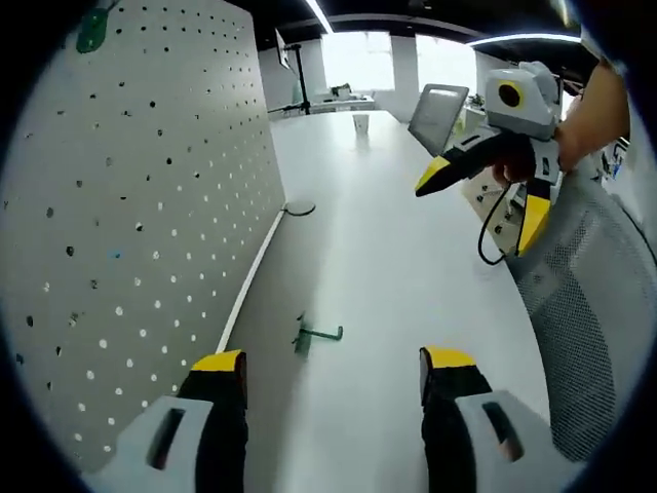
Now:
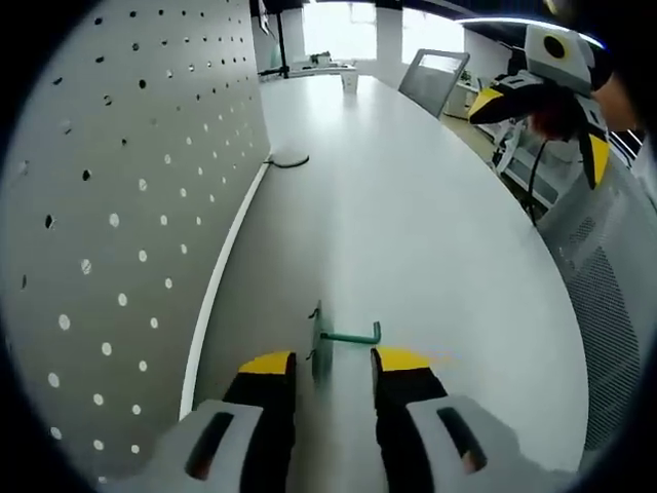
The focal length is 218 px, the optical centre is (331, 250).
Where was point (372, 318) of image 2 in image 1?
[339, 324]
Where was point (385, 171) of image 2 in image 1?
[372, 218]
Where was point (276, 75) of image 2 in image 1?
[298, 110]
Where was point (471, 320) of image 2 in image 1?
[413, 332]
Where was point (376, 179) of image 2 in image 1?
[362, 226]
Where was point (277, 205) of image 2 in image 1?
[288, 246]
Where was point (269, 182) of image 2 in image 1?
[283, 228]
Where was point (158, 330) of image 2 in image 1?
[205, 318]
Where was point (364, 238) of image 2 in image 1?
[344, 272]
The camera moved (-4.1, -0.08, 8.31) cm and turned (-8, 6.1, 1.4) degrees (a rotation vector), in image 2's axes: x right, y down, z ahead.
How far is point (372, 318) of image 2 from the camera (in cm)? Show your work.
In image 1: (339, 324)
Lens distortion: small
With the camera's turn undone = (339, 324) rotated by (8, -6.1, -1.4) degrees = (317, 292)
Disparity in x = 317 − 372 = -55 px
Pixels from centre = 317 − 331 = -14 px
Depth = (focal length × move right − pixels from centre × move ahead) / disparity = (218 × (-4.1) − (-14) × 8.31) / (-55) = (-893.8 − (-116.34)) / (-55) = -777.46 / (-55) = 14.1 cm
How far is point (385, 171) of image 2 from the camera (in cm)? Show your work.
In image 1: (372, 218)
Lens distortion: too large to triangulate
Depth by eye ≈ 25.4 cm
